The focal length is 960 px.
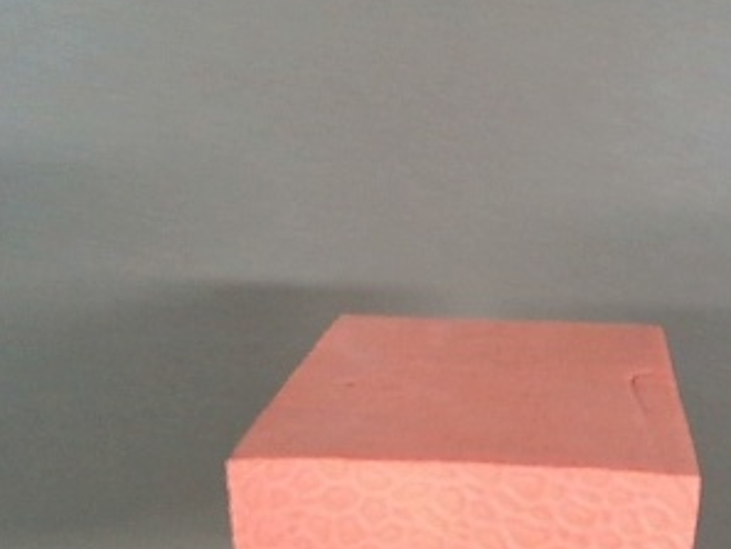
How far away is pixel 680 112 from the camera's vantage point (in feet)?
0.875

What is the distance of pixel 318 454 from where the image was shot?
0.399ft

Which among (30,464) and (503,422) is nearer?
(503,422)

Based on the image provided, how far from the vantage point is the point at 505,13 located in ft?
0.873

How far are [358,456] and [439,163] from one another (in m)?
0.163

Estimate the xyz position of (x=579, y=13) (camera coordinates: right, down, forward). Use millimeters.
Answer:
(61, -75, 265)

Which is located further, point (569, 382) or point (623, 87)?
point (623, 87)

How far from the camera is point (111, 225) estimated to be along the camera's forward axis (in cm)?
28.0

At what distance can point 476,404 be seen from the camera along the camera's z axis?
13.5 centimetres

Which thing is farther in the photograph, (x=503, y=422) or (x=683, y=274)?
(x=683, y=274)

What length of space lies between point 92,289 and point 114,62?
6.3 cm

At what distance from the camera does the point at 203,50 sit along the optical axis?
0.894 feet

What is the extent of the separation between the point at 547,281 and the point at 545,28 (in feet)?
0.240

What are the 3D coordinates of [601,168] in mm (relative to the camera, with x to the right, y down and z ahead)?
(69, -31, 270)

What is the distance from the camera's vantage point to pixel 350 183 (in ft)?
0.902

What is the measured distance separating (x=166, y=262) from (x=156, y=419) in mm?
45

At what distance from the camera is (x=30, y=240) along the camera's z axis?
28.2 centimetres

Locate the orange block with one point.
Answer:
(461, 491)
